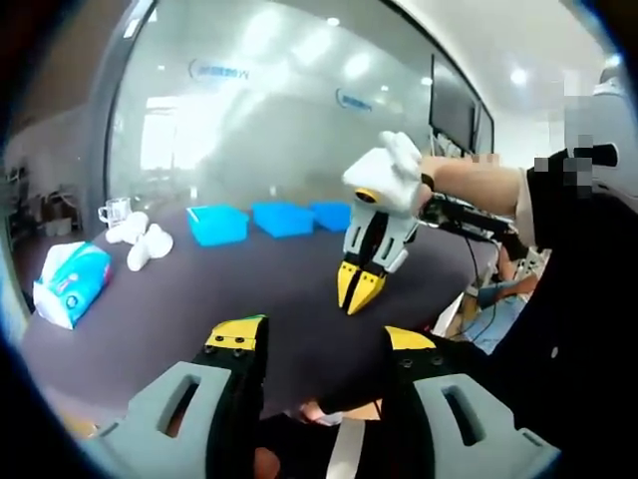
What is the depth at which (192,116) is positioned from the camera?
1.807ft

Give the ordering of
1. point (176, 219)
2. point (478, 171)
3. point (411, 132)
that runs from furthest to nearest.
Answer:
point (411, 132), point (176, 219), point (478, 171)

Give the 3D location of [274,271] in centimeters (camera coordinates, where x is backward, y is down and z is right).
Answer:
(-32.9, 6.3, -8.1)

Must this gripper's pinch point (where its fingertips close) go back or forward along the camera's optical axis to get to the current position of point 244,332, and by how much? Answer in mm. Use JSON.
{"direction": "back", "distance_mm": 38}

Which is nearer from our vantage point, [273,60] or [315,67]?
[273,60]

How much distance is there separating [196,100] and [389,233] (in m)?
0.77

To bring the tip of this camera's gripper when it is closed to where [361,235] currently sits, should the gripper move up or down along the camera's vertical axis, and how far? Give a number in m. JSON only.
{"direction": "up", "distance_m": 0.047}

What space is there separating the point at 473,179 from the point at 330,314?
0.27 m

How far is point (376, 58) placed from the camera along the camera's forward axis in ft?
2.81

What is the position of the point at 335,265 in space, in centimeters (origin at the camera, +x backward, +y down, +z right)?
(-37.3, 6.0, 1.8)

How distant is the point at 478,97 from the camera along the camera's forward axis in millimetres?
1771

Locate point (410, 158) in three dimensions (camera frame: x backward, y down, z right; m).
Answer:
(-0.185, -0.072, 0.082)

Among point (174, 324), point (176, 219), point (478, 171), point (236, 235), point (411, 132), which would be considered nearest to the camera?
point (174, 324)

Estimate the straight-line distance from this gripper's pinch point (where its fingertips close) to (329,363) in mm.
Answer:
78

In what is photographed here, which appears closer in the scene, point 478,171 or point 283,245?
point 478,171

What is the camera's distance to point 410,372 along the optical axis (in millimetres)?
63

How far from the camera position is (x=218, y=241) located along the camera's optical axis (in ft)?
1.33

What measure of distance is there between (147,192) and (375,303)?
78.3cm

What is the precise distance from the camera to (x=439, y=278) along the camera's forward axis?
342 mm

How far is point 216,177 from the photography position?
0.68m

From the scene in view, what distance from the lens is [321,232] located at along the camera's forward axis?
57.8 cm

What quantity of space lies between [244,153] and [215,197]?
19.3cm

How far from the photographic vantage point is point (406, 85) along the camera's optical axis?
40.59 inches

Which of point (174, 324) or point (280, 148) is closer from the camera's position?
point (174, 324)

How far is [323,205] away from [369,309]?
0.50 meters

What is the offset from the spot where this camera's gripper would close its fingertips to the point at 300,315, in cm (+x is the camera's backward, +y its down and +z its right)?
(-10.5, 4.6, -2.6)

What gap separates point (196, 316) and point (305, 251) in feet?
0.86
